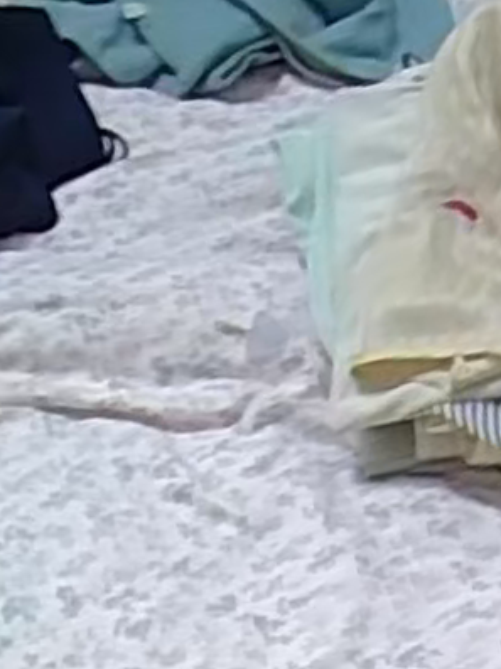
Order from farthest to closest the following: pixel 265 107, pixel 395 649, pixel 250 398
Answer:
pixel 265 107, pixel 250 398, pixel 395 649

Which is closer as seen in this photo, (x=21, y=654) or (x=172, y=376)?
(x=21, y=654)

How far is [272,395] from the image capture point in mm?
723

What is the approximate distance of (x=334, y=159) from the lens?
2.504ft

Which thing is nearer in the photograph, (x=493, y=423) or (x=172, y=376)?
(x=493, y=423)

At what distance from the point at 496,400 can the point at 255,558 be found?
0.148 m

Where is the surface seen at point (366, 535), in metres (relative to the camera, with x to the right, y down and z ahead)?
(0.061, 0.105, 0.643)

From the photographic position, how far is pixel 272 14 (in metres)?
1.026

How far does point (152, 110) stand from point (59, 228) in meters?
0.174

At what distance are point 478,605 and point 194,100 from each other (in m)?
0.529

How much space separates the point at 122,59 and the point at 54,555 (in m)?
0.501

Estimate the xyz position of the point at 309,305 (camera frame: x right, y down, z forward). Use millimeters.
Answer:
(36, -17, 743)

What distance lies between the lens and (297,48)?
102.2 cm

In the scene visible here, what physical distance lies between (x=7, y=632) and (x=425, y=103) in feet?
1.269

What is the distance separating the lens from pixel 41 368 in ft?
2.395

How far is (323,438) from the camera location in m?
0.708

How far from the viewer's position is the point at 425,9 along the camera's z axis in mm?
1069

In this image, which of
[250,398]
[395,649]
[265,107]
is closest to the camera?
[395,649]

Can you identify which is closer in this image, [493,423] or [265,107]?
[493,423]

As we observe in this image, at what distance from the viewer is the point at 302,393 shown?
0.725 meters

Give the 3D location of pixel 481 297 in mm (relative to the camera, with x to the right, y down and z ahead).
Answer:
(121, -19, 644)

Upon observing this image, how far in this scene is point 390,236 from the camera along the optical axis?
701 mm

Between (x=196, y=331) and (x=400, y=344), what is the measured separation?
0.487 feet
